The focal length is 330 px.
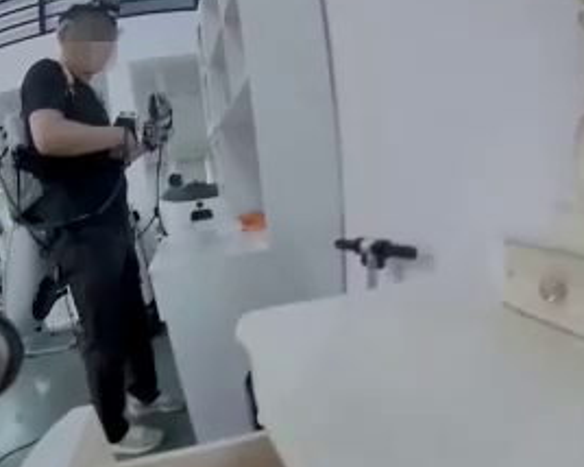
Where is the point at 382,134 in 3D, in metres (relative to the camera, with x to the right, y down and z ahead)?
(0.221, -0.248, 0.825)

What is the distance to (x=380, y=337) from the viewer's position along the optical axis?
0.315 meters

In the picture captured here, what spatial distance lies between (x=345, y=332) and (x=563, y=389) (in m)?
0.205

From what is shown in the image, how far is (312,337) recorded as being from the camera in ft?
1.076

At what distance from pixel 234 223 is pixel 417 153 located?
3.644 ft

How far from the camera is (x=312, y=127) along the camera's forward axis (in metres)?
1.006

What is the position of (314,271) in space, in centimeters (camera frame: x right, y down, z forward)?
(7.4, 12.0, 105.1)

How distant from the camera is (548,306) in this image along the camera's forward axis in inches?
11.66

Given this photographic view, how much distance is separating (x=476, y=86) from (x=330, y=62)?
1.860 ft

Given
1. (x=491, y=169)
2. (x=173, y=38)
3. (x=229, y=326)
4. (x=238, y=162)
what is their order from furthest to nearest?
(x=173, y=38)
(x=238, y=162)
(x=229, y=326)
(x=491, y=169)

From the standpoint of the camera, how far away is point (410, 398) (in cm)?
20.9

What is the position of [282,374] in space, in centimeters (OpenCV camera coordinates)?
(-0.7, 11.8, 25.9)

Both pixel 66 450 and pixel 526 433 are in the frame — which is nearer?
pixel 526 433

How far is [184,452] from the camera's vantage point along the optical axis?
0.231 meters

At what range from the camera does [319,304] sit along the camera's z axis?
427 millimetres

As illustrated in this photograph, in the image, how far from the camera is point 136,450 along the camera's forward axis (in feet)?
3.436

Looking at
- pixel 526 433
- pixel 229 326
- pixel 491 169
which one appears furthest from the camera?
pixel 229 326

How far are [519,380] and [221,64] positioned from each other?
156.8 centimetres

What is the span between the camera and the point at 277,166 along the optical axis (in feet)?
3.227

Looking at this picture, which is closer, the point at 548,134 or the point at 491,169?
the point at 548,134

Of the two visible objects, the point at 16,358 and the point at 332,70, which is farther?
the point at 332,70

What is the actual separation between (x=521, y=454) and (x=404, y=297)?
11.21 inches

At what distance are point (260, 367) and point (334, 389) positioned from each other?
0.076 m
